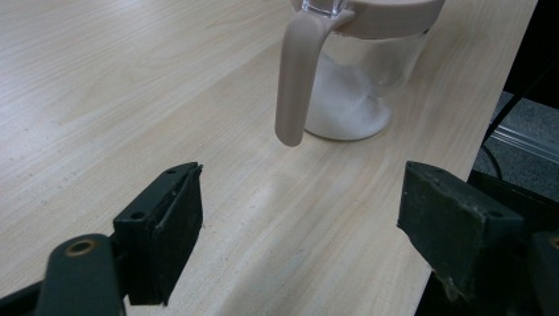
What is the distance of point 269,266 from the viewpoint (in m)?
0.145

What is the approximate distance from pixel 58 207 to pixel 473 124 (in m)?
0.285

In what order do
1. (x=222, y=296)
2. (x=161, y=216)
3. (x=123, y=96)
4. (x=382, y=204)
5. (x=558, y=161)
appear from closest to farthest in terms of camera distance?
(x=161, y=216) → (x=222, y=296) → (x=382, y=204) → (x=123, y=96) → (x=558, y=161)

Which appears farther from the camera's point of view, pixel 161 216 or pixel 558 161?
pixel 558 161

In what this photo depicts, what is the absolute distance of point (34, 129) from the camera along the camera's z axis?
19.6 cm

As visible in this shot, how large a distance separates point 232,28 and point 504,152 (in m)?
1.150

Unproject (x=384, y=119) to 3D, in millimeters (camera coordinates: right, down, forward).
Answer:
(76, -28, 208)

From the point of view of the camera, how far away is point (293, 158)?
0.622 feet

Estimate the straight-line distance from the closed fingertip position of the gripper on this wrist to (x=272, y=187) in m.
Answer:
0.064

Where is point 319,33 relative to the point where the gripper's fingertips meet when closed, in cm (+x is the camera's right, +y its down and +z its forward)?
(0.7, -6.1, 0.8)

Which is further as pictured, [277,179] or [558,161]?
[558,161]

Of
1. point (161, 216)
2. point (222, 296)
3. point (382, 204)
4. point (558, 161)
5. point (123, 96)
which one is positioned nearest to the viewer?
point (161, 216)

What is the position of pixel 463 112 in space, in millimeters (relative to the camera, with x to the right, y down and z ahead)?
(145, -36, 224)

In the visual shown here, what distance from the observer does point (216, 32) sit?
0.286 metres

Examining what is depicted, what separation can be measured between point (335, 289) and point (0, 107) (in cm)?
26.2

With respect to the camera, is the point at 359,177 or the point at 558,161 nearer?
the point at 359,177

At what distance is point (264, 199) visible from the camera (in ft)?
0.557

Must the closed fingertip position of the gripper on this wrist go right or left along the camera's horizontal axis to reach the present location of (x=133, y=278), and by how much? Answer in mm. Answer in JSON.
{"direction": "left", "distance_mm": 43}

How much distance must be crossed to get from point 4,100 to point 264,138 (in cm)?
19.7

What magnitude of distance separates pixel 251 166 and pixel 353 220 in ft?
0.233

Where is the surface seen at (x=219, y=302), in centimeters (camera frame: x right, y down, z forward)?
(-2.8, 6.8, 13.4)

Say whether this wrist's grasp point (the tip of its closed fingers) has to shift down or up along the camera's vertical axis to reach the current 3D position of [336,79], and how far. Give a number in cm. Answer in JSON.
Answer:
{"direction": "up", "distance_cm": 5.5}

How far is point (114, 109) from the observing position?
0.693 feet

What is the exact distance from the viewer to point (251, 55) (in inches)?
10.32

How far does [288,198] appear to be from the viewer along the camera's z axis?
0.171m

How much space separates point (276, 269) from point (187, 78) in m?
0.171

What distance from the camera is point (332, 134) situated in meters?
0.197
